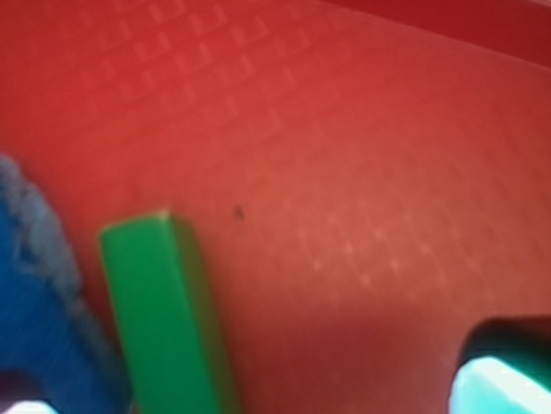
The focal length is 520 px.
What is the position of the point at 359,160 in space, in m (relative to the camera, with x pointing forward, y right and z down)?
(0.132, 0.022, -0.012)

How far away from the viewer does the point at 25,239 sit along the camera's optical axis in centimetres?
11.7

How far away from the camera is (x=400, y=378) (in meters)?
0.126

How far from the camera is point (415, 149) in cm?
13.3

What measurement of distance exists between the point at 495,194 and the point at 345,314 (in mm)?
49

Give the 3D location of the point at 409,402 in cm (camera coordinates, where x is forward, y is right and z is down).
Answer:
(12.5, 3.3, 4.7)

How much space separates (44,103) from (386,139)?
0.092 m

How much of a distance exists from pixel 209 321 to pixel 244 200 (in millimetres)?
31

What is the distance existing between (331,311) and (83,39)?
0.322 feet

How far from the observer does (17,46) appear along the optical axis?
0.138 m

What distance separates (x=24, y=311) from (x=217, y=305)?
45 mm

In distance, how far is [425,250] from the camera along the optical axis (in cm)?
13.0

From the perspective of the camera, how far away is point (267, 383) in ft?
0.414

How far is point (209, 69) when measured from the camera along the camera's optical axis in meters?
0.135

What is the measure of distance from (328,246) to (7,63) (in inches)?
3.99

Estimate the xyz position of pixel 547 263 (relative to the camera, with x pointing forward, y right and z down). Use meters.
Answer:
(0.130, 0.069, 0.014)

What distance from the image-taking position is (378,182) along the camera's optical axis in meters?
0.132

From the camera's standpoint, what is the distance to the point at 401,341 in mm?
127
